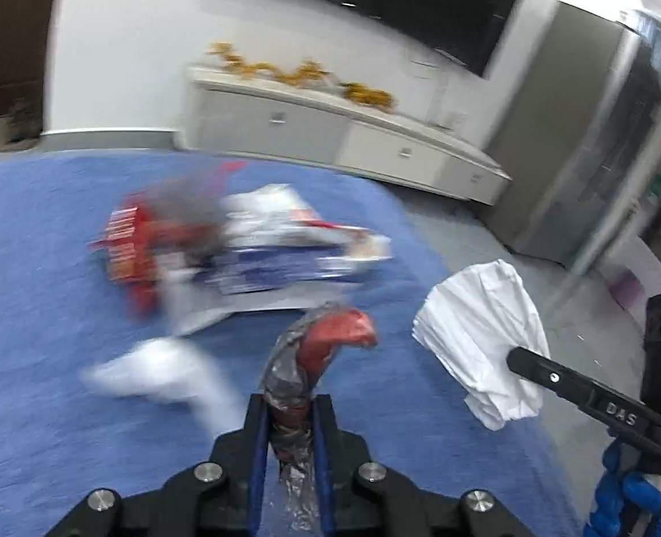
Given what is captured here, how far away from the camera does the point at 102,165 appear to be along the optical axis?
13.41 inches

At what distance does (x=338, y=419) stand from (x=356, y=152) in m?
1.415

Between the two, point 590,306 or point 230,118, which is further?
point 590,306

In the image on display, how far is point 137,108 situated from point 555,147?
2.153 metres

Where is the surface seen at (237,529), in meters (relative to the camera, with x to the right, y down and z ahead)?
(-0.017, 0.052, 0.054)

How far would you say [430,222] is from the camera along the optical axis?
1.789 m

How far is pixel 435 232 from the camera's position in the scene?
172.1 centimetres

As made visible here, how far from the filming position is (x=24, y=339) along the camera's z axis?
6.56 inches

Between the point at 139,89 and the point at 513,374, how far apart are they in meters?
1.548

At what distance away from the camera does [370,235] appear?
348 mm

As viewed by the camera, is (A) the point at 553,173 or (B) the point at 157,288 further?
(A) the point at 553,173

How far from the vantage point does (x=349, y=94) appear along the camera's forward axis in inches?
56.88

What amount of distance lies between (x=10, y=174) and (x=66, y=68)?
1187mm

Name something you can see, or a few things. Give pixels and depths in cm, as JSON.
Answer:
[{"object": "blue-and-white carton", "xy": [289, 265], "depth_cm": 24.8}, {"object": "red snack packet", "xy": [126, 247], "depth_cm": 21.3}]

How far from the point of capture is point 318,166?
1.470 meters

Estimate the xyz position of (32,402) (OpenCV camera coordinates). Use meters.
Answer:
(-0.177, 0.075, 0.142)

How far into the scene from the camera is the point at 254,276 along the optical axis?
0.236 meters

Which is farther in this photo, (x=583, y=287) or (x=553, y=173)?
(x=583, y=287)
